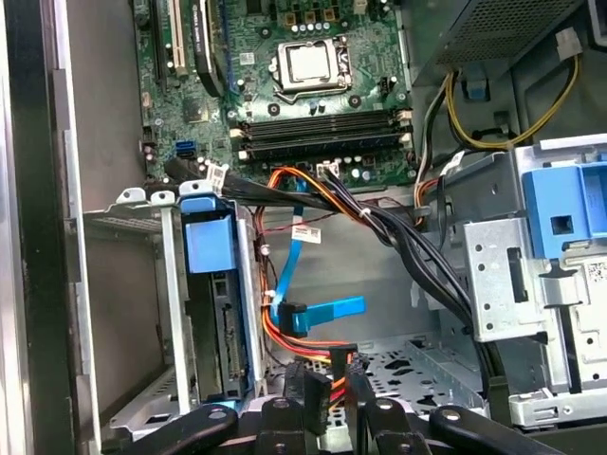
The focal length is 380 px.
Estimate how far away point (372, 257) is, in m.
0.355
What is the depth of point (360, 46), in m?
0.350
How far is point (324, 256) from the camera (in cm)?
35.5
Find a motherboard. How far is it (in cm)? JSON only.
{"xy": [256, 85], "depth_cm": 34.5}
